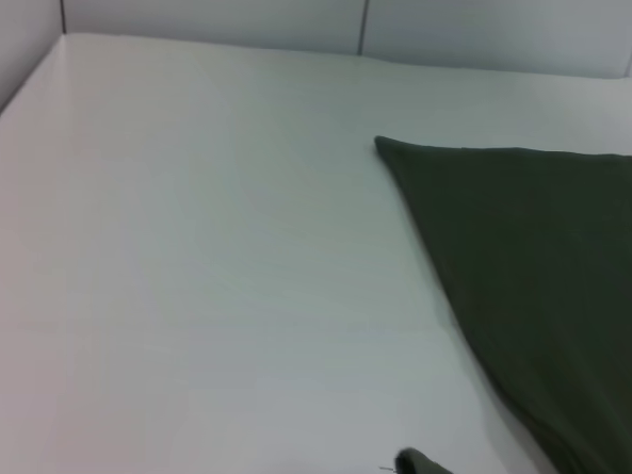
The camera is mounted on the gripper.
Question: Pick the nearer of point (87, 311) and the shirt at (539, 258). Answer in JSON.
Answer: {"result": "point (87, 311)"}

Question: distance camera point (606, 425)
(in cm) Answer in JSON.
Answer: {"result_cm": 31.6}

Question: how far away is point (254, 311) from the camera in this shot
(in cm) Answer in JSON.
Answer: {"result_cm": 36.9}

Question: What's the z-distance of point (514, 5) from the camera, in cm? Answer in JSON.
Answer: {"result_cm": 86.5}

